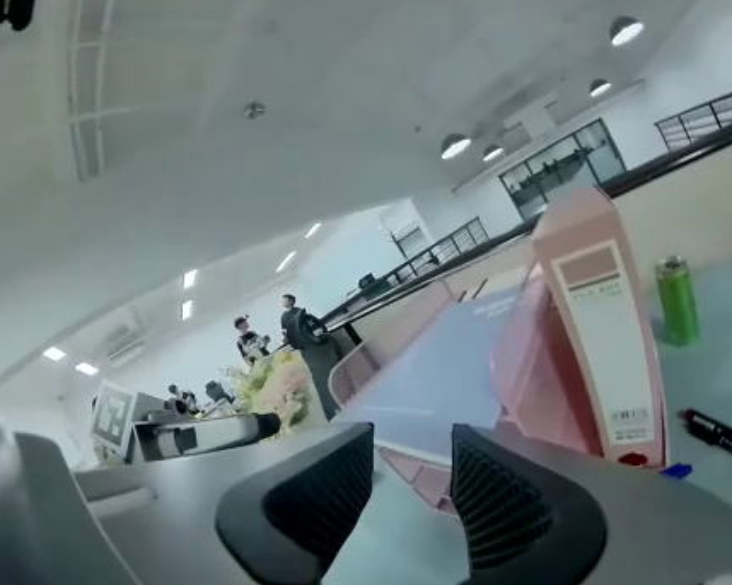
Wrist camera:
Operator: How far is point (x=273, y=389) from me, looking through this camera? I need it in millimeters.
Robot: About 426 mm from the camera.
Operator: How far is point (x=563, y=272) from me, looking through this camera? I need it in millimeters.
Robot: About 134 mm from the camera.
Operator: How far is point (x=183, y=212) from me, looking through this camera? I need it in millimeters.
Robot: About 2386 mm from the camera.
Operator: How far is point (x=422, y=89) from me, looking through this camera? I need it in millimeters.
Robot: About 3317 mm from the camera.
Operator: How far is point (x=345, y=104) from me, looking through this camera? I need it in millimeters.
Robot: About 3024 mm from the camera.
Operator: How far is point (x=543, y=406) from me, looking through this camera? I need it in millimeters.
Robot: About 154 mm from the camera.
